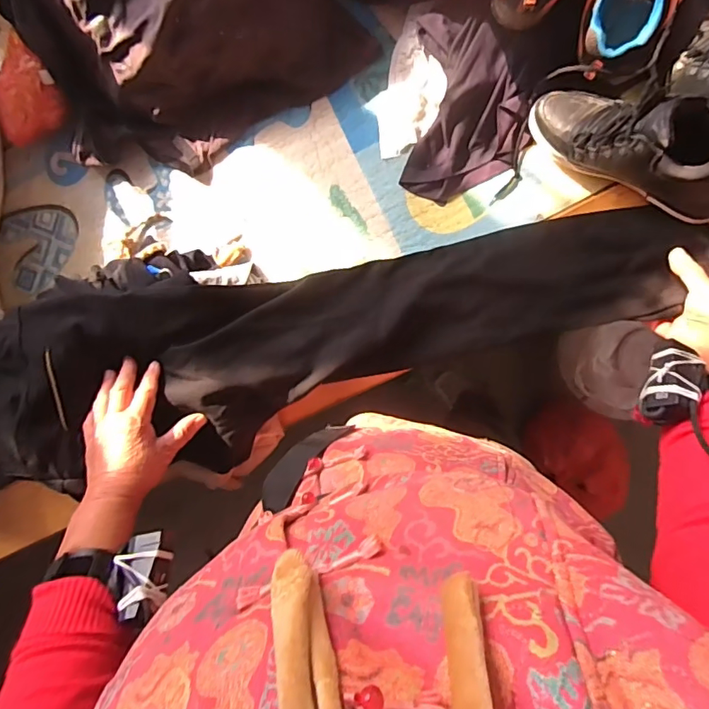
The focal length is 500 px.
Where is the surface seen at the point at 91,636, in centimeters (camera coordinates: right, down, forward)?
(-20.2, 21.5, 41.5)

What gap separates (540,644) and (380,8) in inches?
28.55

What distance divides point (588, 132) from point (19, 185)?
848mm

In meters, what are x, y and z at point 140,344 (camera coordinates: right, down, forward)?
(-0.237, -0.015, 0.566)

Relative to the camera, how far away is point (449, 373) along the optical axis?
127.5cm

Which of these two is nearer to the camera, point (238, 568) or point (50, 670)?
point (238, 568)

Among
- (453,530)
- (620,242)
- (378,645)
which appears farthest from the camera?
(620,242)

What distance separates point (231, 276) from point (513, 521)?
0.488 metres

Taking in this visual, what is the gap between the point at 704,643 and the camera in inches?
7.92

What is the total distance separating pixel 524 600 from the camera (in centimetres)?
22.9

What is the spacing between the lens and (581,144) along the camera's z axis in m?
0.529

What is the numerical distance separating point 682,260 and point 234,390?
0.497 metres

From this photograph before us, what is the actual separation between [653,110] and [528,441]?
85.1 cm

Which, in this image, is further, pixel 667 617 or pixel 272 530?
pixel 272 530

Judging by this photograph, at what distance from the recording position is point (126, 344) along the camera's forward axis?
0.572m

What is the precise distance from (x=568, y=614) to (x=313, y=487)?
0.774 feet

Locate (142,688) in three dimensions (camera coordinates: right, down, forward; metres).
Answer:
(-0.107, 0.167, 0.275)

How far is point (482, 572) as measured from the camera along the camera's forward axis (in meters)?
0.248

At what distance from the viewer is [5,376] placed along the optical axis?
567mm

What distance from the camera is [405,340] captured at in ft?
1.946

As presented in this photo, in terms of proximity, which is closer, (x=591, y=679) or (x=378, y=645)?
(x=591, y=679)

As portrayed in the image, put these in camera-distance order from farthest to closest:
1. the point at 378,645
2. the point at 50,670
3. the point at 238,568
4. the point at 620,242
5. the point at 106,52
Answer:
the point at 106,52 → the point at 620,242 → the point at 50,670 → the point at 238,568 → the point at 378,645

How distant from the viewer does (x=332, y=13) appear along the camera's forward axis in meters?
0.632
